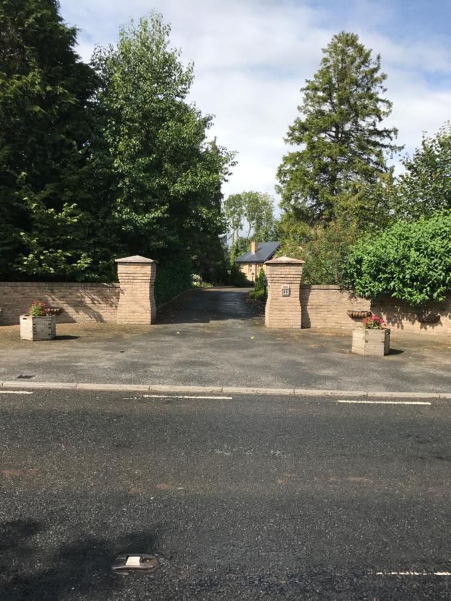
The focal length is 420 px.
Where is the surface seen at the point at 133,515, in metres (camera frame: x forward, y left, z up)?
(3.52, 0.78, -1.81)

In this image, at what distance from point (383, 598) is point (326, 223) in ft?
97.5

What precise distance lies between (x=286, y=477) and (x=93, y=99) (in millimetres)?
18105

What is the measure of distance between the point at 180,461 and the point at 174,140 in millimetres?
14734

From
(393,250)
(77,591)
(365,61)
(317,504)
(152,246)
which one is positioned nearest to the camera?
(77,591)

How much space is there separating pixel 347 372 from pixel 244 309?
13.1 metres

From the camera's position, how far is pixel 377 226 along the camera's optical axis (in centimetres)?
2009

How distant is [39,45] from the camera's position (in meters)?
15.4

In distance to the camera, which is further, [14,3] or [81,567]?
[14,3]

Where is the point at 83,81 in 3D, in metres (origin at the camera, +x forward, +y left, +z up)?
(16.86, 5.76, 8.85)

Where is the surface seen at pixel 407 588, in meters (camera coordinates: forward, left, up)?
(2.75, -1.20, -1.90)

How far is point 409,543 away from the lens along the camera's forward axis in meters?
3.22

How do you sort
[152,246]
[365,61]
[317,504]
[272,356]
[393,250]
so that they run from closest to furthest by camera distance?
[317,504] < [272,356] < [393,250] < [152,246] < [365,61]

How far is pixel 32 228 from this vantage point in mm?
15359

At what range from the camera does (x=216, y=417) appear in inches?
236

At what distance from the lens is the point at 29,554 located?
300 centimetres

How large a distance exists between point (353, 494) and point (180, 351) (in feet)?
23.8

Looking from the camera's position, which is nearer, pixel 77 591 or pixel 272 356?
pixel 77 591

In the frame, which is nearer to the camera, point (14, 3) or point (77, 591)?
point (77, 591)

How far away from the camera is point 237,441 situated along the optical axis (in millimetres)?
5133

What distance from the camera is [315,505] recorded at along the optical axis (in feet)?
12.2

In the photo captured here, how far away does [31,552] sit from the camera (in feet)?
9.93

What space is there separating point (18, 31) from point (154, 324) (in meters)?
11.5
